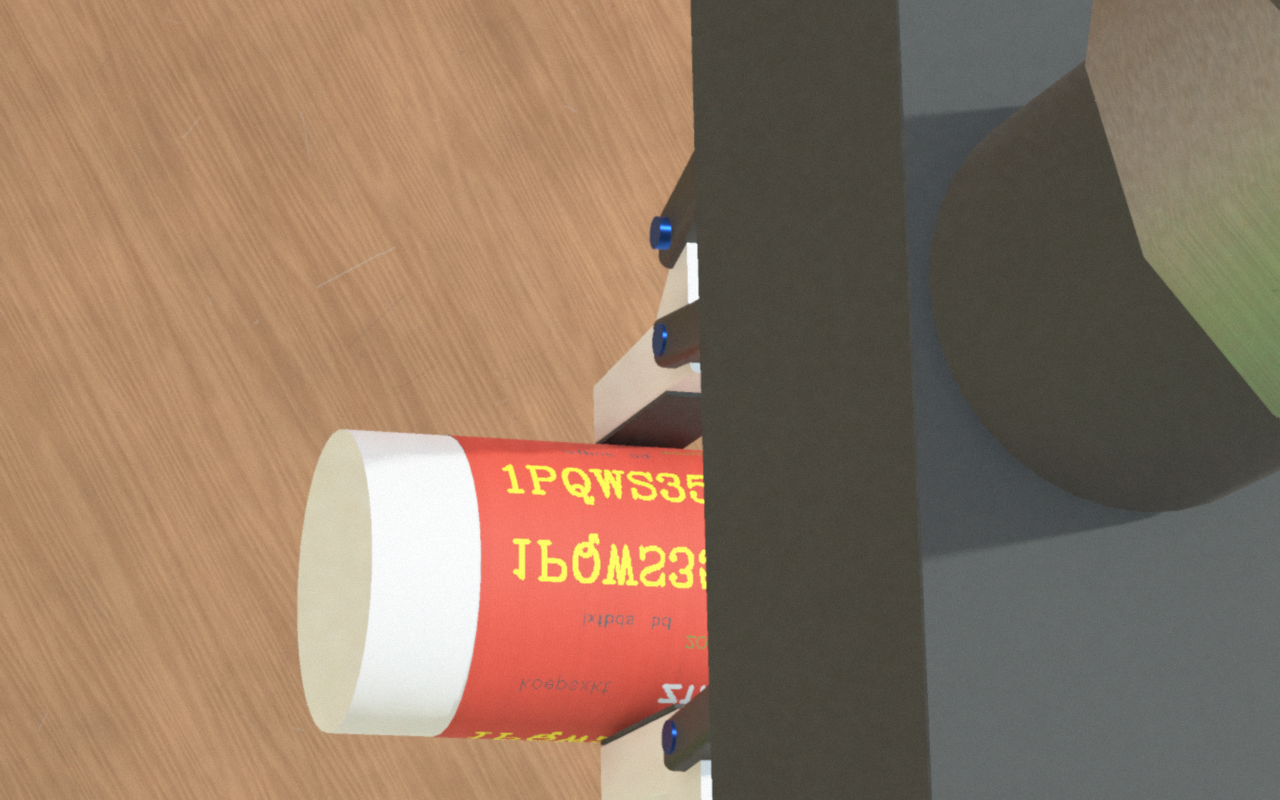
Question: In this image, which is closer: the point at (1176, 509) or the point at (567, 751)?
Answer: point at (1176, 509)

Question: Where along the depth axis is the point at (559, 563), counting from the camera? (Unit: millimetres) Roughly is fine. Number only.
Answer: 497

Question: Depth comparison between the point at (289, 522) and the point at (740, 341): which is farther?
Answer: point at (289, 522)

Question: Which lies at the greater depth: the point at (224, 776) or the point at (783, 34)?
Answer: point at (224, 776)

